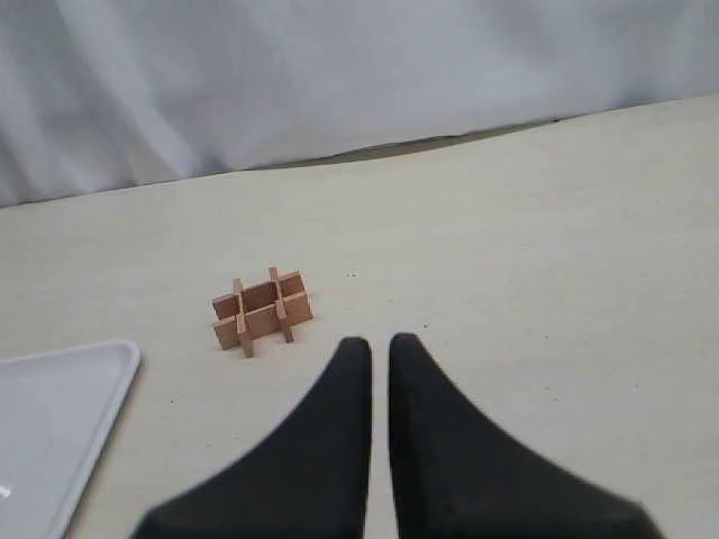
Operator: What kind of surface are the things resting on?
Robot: A pale wood-look tabletop
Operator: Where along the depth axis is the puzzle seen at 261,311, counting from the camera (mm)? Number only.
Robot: 431
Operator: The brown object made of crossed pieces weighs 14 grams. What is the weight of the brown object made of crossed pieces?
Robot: 14 grams
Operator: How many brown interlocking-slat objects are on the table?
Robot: There is one.
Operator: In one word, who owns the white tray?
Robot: Unknown
